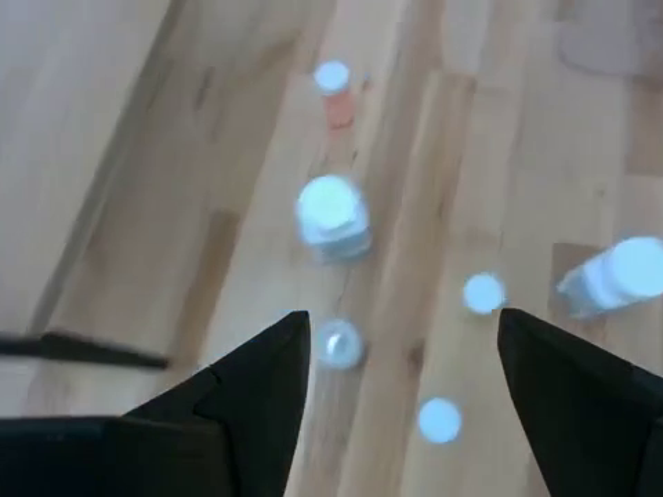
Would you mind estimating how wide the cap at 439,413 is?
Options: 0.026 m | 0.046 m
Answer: 0.026 m
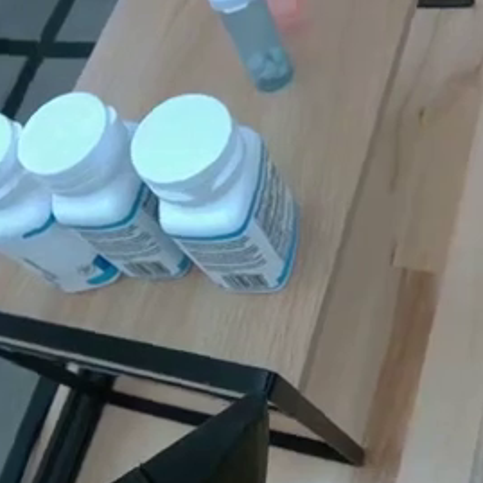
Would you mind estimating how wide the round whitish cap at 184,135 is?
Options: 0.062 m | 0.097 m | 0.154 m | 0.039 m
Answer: 0.039 m
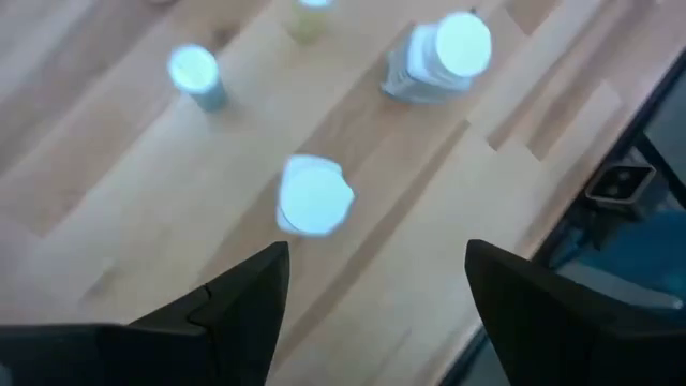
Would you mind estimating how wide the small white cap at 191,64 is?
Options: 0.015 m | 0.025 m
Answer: 0.025 m
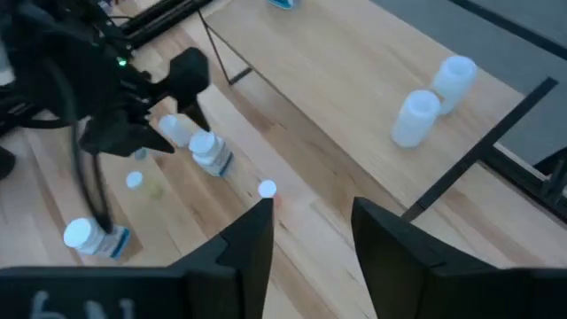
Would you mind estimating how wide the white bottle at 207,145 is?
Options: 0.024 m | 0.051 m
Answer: 0.051 m
